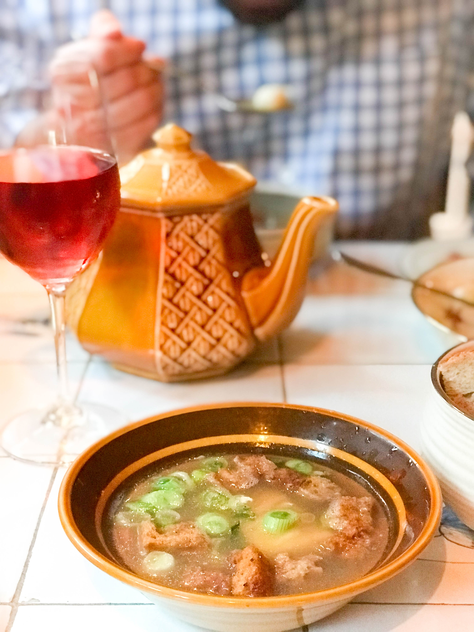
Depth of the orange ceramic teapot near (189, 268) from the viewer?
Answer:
Around 67.5 cm.
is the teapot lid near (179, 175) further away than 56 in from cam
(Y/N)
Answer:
N.
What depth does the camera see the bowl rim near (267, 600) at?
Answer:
Around 44.8 cm.
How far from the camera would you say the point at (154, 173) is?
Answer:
Around 67.4 cm.
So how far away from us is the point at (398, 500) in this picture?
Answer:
Around 51.9 cm.
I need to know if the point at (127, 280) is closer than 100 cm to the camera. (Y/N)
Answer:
Y.
